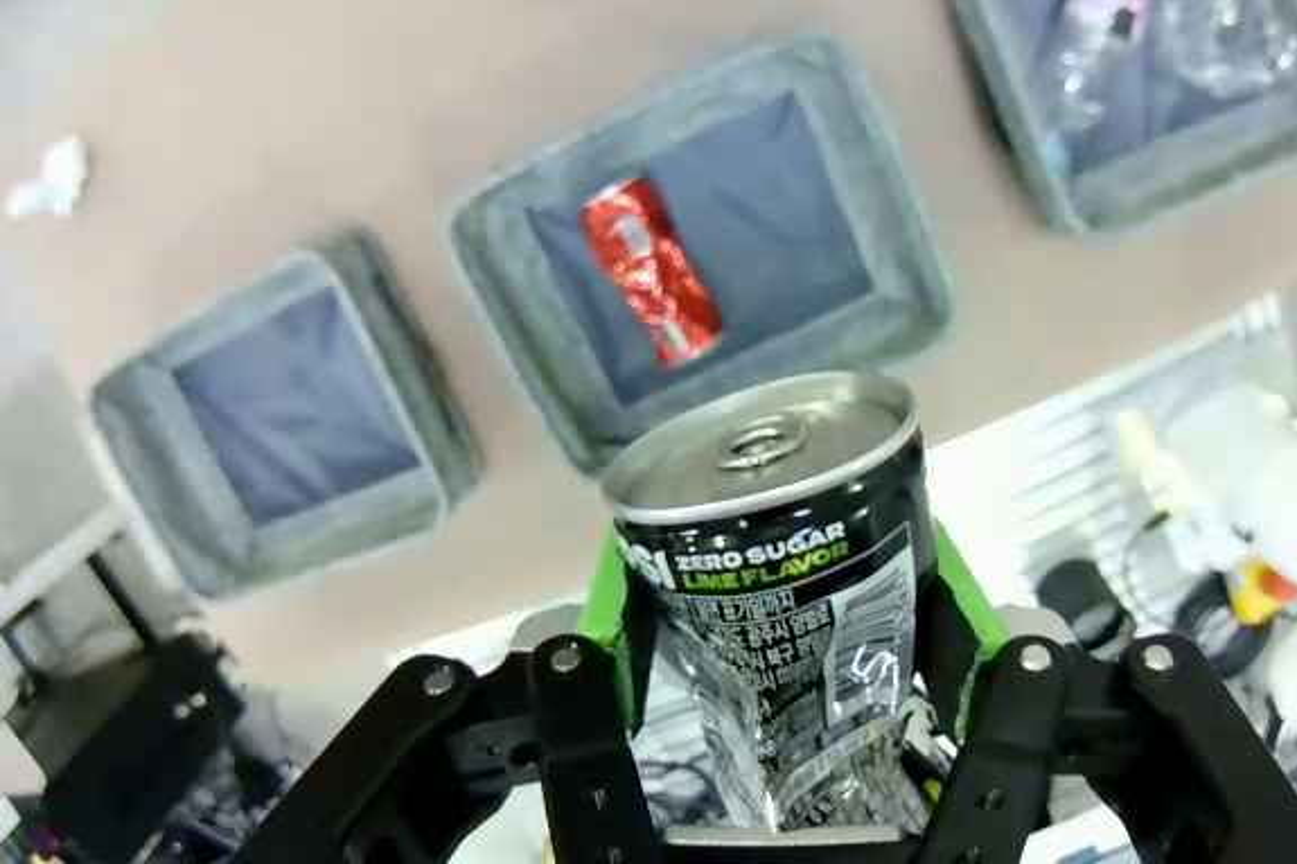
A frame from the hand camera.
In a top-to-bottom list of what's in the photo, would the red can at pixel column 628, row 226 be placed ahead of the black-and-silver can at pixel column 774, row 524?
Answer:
Yes
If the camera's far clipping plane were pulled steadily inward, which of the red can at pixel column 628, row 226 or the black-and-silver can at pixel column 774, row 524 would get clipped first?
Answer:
The red can
